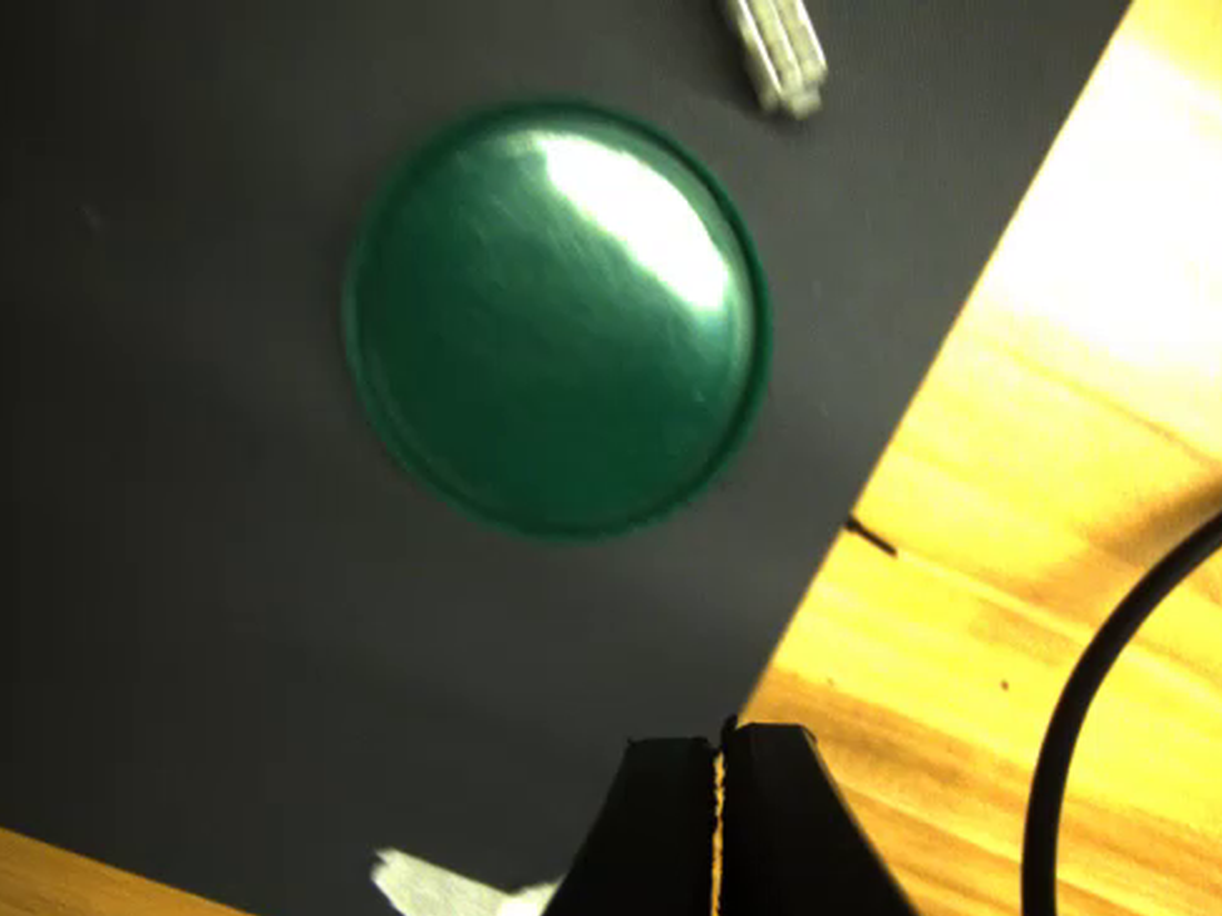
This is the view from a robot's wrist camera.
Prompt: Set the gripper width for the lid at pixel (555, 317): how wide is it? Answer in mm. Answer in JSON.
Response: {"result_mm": 80}

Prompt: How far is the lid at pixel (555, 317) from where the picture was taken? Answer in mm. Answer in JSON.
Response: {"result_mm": 287}

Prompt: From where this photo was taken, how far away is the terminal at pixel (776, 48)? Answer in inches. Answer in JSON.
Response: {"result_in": 10.5}

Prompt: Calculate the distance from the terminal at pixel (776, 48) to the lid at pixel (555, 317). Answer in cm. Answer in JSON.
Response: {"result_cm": 6.2}

